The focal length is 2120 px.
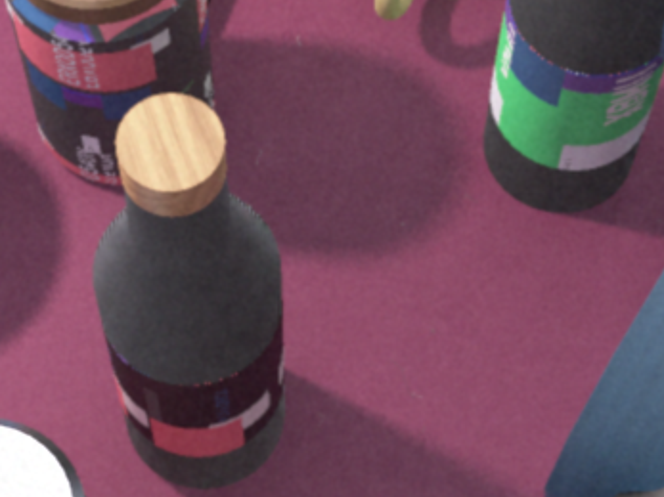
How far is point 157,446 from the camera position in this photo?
2.459ft

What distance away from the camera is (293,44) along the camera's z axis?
2.816ft

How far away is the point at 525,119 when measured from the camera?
77.3cm

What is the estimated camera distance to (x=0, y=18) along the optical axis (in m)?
0.862

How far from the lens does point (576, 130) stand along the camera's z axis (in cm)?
76.4

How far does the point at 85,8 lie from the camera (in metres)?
0.705

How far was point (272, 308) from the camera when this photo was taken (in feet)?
2.183
